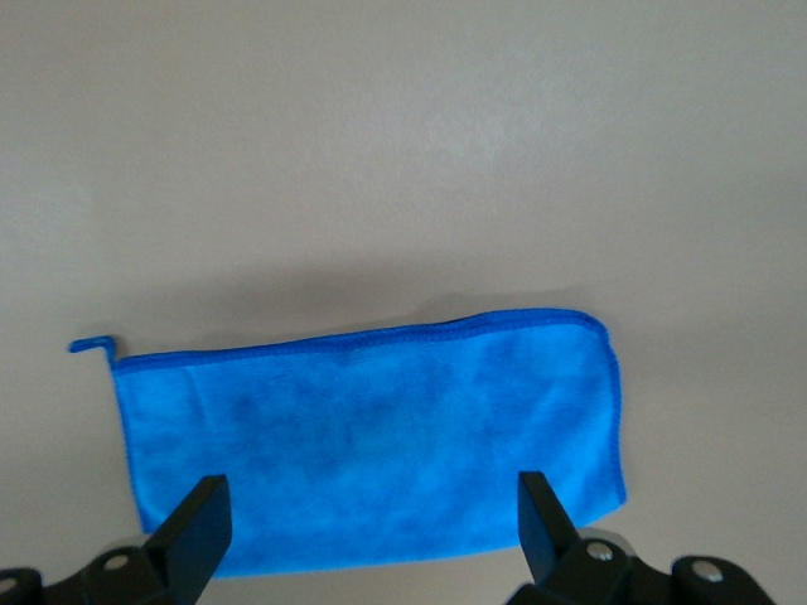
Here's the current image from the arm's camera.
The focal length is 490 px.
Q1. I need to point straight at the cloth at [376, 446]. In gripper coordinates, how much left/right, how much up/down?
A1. Left 0.5 centimetres, down 3.2 centimetres

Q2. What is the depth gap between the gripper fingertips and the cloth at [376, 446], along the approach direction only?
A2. Approximately 10.4 centimetres

